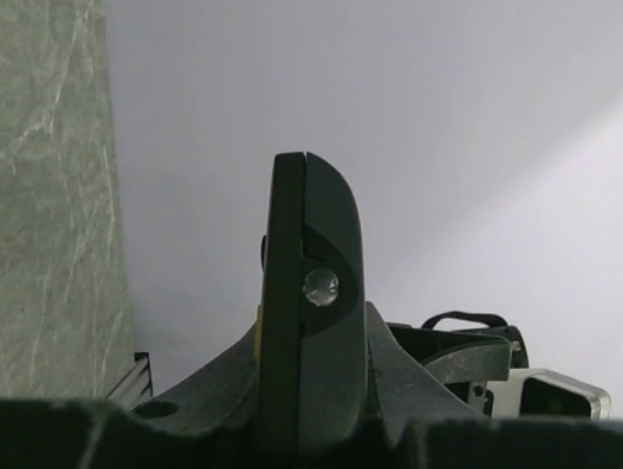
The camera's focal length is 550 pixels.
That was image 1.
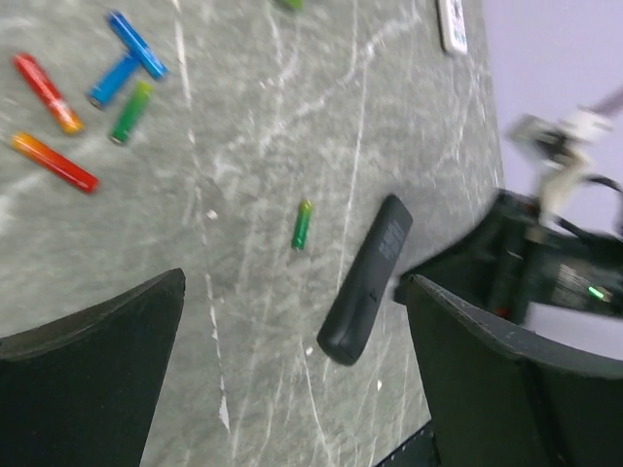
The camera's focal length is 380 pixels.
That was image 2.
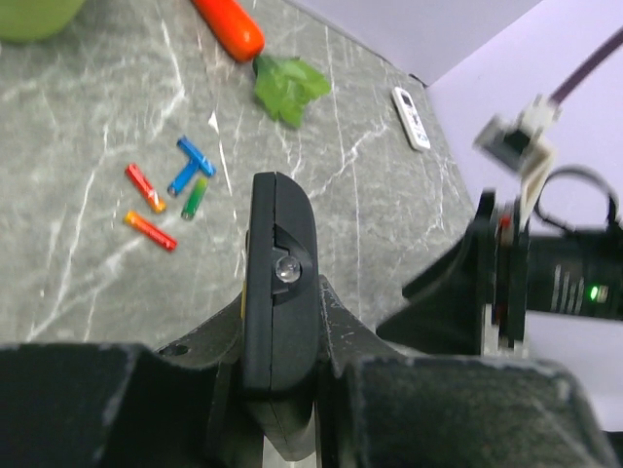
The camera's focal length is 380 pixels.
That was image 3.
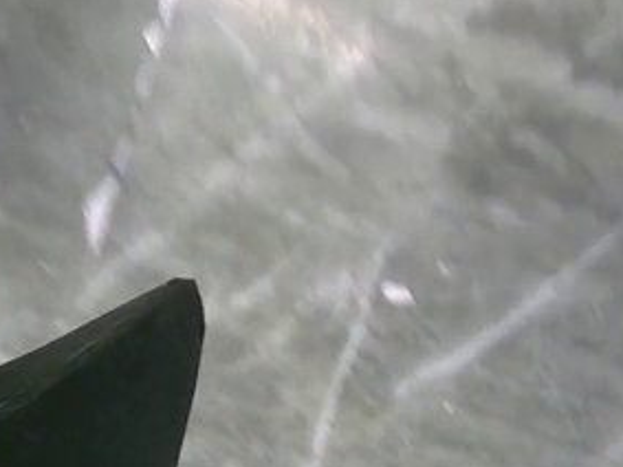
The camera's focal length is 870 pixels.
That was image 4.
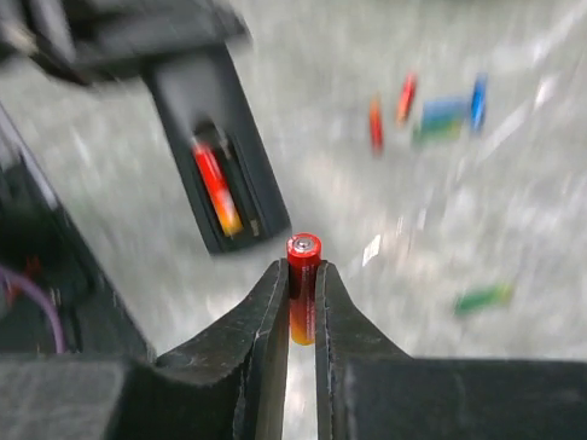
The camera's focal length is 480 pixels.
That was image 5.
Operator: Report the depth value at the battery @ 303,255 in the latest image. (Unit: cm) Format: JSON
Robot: {"estimate_cm": 13.8}
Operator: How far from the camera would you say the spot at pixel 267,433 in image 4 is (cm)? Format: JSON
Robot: {"estimate_cm": 27.2}
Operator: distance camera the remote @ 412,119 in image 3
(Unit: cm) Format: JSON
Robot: {"estimate_cm": 70.7}
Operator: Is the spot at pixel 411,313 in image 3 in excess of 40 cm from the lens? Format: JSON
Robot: {"estimate": false}
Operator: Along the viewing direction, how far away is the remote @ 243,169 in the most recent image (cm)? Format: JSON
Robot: {"estimate_cm": 23.9}
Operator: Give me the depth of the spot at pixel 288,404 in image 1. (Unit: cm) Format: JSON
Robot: {"estimate_cm": 6.9}
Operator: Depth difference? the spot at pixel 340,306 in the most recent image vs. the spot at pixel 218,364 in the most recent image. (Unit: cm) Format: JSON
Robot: {"estimate_cm": 3.0}
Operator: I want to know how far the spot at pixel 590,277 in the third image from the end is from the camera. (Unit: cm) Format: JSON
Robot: {"estimate_cm": 23.3}
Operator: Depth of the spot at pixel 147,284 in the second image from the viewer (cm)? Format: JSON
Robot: {"estimate_cm": 12.5}
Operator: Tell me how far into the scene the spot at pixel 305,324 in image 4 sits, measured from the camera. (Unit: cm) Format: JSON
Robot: {"estimate_cm": 25.2}
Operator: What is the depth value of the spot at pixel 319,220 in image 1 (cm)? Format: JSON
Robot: {"estimate_cm": 8.0}
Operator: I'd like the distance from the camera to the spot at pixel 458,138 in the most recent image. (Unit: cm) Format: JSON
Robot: {"estimate_cm": 41.7}
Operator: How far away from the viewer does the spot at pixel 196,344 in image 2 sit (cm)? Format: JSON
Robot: {"estimate_cm": 25.7}
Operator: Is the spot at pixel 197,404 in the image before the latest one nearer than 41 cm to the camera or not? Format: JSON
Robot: {"estimate": true}
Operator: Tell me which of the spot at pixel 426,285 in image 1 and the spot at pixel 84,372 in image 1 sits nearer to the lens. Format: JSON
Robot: {"estimate": "spot at pixel 84,372 in image 1"}
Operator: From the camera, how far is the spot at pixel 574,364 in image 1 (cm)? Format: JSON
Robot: {"estimate_cm": 89.6}
